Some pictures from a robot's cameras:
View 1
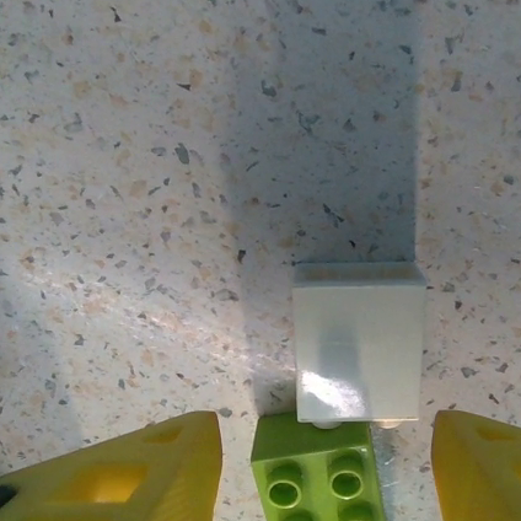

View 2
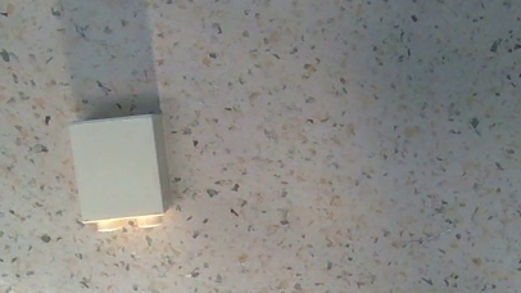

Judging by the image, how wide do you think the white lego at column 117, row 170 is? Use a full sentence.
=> Width-wise, the white lego at column 117, row 170 comes in at 3.3 centimetres.
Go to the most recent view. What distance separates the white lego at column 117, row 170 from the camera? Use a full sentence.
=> Relative to the camera, the white lego at column 117, row 170 sits at a depth of 18.7 centimetres.
